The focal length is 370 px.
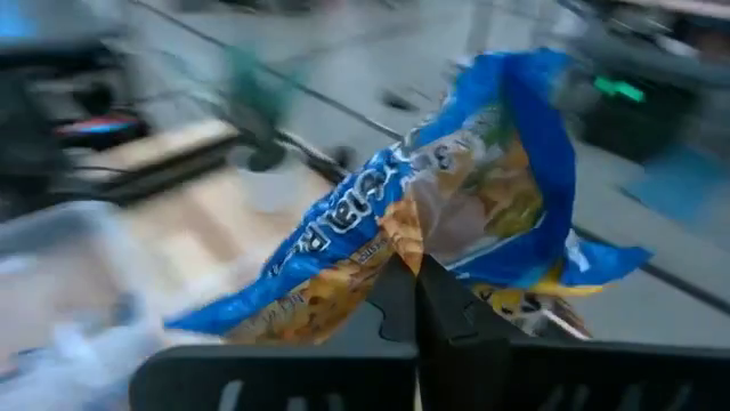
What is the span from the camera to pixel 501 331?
6.3 cm

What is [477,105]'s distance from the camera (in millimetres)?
108

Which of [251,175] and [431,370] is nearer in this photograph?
[431,370]

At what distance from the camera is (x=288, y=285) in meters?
0.122

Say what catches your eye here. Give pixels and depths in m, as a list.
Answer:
- wrapper (413, 254): 0.098 m
- packet (444, 195): 0.112 m

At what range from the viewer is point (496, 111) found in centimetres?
10.8

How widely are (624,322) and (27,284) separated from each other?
1.849 meters

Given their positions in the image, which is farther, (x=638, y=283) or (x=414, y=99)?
(x=414, y=99)

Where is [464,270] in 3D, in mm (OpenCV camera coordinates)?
(29, 19, 116)

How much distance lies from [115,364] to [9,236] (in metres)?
0.167

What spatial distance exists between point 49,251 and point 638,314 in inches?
75.36

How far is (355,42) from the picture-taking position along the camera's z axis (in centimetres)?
395.1

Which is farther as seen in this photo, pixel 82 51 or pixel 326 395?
pixel 82 51

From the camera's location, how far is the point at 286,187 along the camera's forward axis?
569 mm

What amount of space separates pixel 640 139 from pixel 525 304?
115.41 inches

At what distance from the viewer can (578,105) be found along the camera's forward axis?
2718mm

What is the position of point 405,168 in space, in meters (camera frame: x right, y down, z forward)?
(0.010, -0.012, 0.113)

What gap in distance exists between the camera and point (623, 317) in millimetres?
1538
